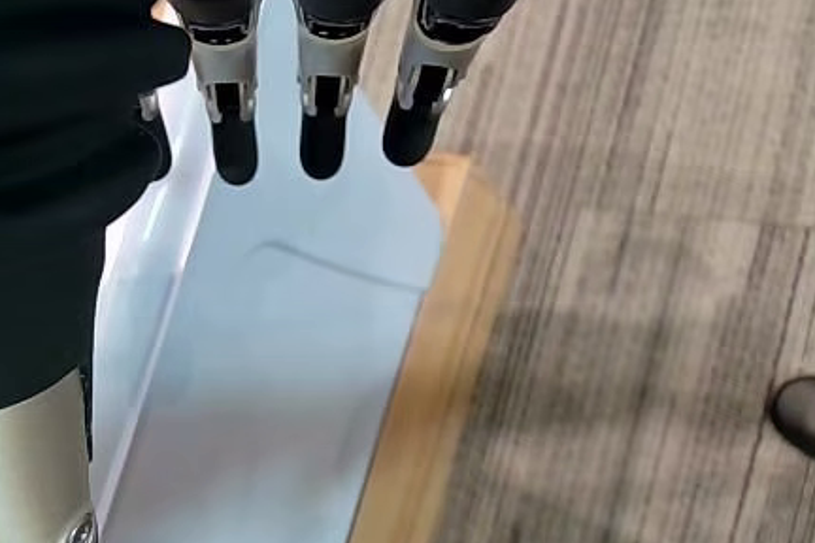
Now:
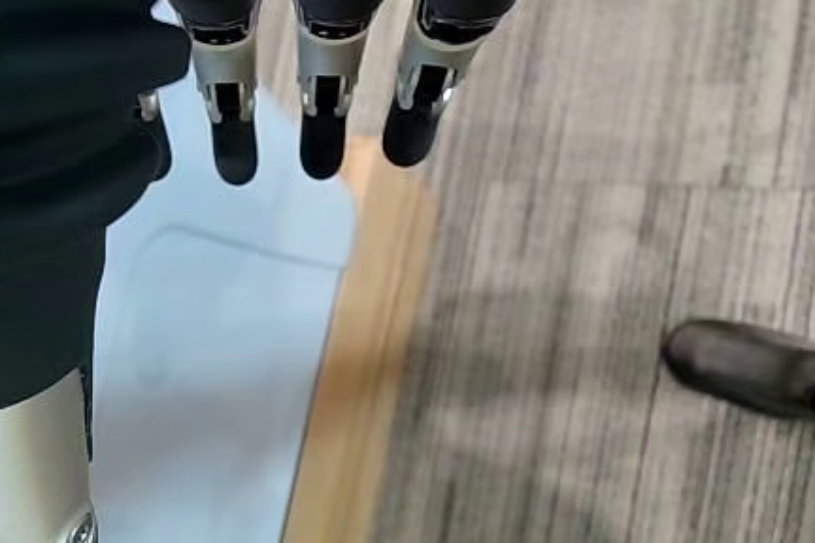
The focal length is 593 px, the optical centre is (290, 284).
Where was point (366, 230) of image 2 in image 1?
[450, 253]
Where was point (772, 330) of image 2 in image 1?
out of view
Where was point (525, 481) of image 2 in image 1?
[600, 533]
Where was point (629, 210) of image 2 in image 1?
[738, 249]
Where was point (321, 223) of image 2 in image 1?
[408, 245]
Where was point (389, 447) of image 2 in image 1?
[451, 482]
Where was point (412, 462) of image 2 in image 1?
[475, 500]
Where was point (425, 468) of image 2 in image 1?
[489, 508]
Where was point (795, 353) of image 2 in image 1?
out of view
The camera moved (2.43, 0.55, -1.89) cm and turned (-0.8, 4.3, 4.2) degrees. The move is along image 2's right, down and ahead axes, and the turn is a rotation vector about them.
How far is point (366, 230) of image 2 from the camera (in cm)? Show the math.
In image 1: (450, 253)
Lens distortion: small
Without the rotation = (450, 253) rotated by (0.8, -4.3, -4.2) degrees = (400, 235)
Shift in x = 400 - 366 = 34 px
Pixels from centre = 400 - 290 = 110 px
Depth = (focal length * move right - pixels from centre * move ahead) / shift = (593 * 2.43 - 110 * (-1.89)) / 34 = (1440.99 - (-207.9)) / 34 = 1648.89 / 34 = 48.5 cm
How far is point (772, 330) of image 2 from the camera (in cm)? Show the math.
In image 1: out of view, so can't triangulate
Depth: about 49.3 cm
